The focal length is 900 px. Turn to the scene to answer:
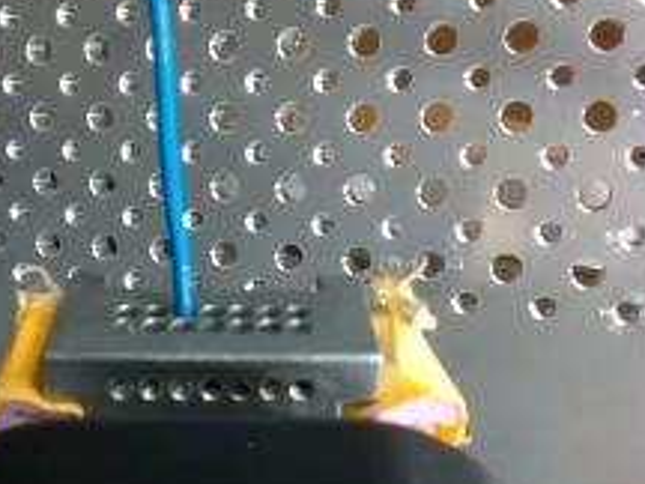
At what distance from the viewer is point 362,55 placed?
253 mm

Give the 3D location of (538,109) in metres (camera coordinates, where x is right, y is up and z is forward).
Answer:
(0.056, 0.034, 0.245)

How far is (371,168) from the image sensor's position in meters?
0.257

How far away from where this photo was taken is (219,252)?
27.1 centimetres

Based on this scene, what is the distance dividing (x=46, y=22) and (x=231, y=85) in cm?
6.3

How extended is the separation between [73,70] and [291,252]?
0.088 m

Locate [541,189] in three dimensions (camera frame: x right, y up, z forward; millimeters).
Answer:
(57, 14, 247)

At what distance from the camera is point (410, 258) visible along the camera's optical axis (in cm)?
25.7

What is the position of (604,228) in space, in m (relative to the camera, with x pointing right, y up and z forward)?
(0.073, 0.003, 0.245)

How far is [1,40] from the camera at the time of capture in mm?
277

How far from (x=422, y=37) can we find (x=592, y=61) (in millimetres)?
43

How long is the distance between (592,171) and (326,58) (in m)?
0.076

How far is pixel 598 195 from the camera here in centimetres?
24.4

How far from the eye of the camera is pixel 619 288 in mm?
246

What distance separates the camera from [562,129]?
0.801 ft

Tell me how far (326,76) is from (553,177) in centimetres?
6.7

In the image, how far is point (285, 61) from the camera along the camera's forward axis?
257mm

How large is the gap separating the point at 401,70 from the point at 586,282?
75 millimetres
